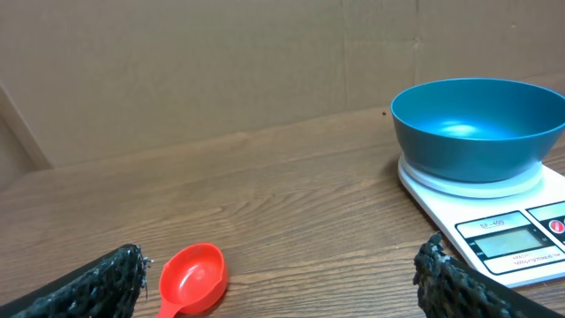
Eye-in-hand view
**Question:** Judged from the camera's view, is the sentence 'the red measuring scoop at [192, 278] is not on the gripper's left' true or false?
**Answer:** false

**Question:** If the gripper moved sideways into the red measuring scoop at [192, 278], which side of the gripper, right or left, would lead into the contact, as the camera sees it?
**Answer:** left

